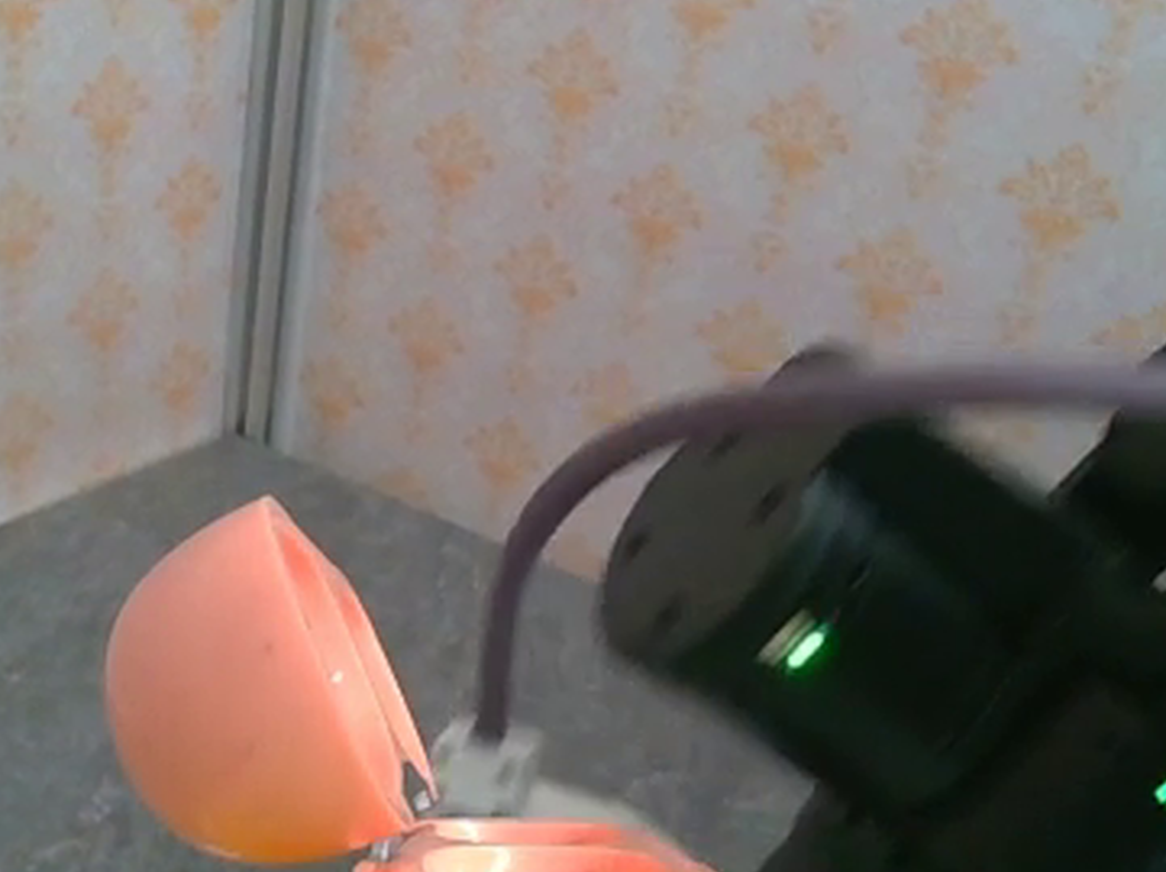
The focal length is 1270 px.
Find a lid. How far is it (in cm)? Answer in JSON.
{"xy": [260, 721], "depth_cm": 6.6}
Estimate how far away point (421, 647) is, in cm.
68.9
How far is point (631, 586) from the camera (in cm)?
23.9
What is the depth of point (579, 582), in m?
0.786
